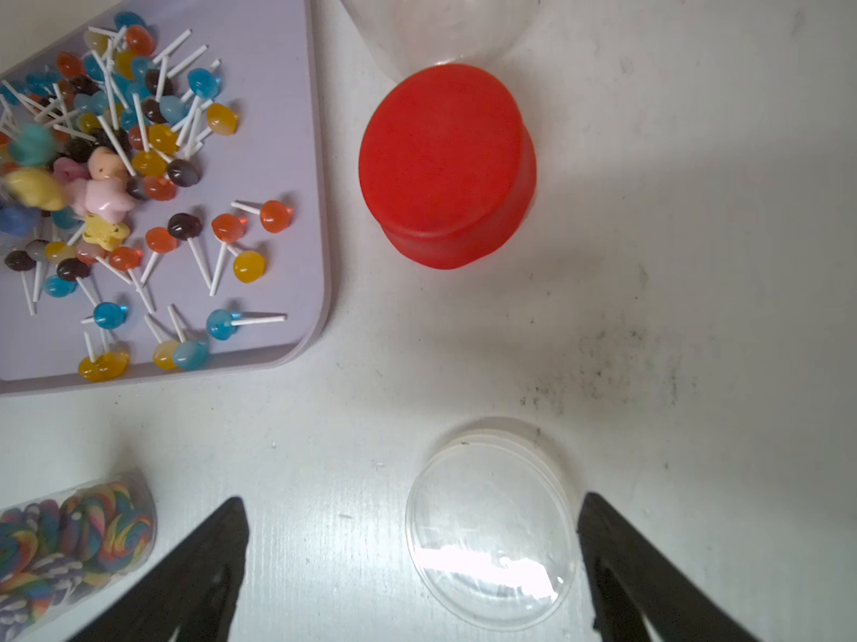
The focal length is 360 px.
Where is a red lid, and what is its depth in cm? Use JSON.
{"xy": [446, 152], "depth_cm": 13.2}
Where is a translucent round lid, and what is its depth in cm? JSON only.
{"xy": [489, 516], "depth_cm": 14.7}
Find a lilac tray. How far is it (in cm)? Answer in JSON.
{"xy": [22, 353], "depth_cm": 24.2}
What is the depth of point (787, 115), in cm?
12.6
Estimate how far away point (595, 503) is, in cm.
8.9
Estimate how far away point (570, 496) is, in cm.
14.0
